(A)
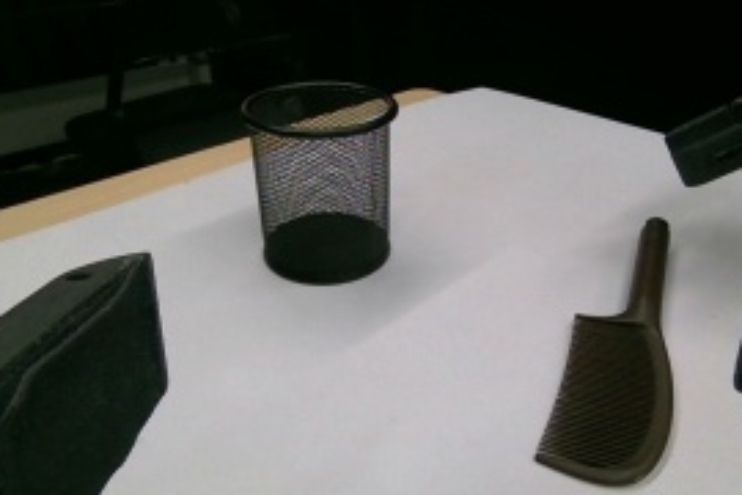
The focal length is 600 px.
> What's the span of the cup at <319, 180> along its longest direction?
5.0 inches
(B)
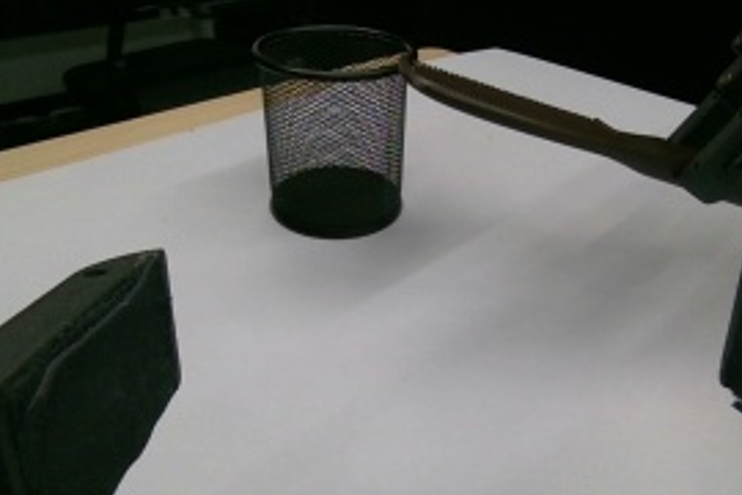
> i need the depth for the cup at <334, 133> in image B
12.3 inches
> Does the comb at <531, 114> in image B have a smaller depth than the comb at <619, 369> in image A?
Yes
